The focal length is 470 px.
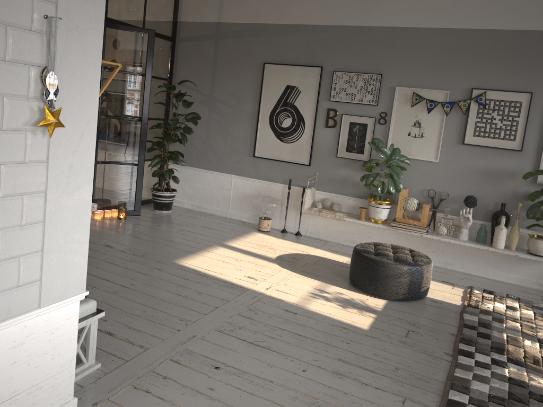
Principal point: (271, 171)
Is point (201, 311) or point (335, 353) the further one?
point (201, 311)

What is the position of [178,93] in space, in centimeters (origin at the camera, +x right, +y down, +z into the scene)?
(-120, -101, 611)

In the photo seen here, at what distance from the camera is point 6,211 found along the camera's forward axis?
170cm

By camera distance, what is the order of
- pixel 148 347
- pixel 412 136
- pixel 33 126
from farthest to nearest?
pixel 412 136 > pixel 148 347 > pixel 33 126

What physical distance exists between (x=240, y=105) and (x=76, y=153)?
14.6 ft

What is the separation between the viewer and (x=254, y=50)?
6164 mm

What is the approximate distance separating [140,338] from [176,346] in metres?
0.24

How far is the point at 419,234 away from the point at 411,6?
8.34ft

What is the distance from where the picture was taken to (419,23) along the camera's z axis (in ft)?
17.2

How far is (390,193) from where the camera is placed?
543 cm

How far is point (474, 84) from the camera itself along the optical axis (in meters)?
5.03

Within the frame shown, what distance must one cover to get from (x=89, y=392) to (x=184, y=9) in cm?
545

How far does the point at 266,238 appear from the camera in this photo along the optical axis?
18.4 ft

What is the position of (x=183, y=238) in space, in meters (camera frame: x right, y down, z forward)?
(-0.98, 0.75, 5.21)

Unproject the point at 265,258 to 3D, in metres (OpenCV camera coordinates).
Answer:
(-0.06, 0.90, 4.83)

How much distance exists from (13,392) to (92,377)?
2.09 feet

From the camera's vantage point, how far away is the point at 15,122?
1675 mm

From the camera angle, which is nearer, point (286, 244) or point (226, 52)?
point (286, 244)

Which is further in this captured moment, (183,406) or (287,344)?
(287,344)

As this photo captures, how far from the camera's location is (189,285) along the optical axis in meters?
3.87

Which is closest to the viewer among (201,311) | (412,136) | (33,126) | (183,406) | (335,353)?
(33,126)

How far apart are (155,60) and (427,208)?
13.2 feet

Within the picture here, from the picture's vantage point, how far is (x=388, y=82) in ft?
17.8
